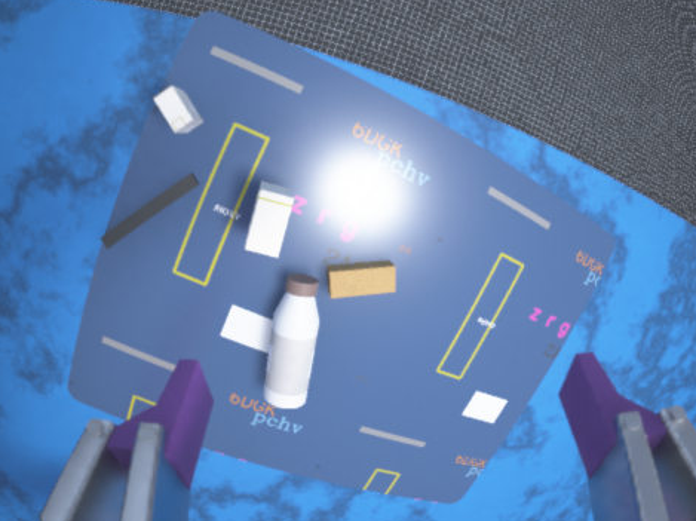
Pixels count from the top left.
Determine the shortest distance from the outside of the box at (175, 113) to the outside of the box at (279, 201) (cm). 7.8
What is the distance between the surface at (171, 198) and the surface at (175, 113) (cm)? 9.4
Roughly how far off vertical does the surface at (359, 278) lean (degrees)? 89
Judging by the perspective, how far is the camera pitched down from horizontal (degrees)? 71
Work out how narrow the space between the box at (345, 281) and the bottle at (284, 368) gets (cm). 1.1
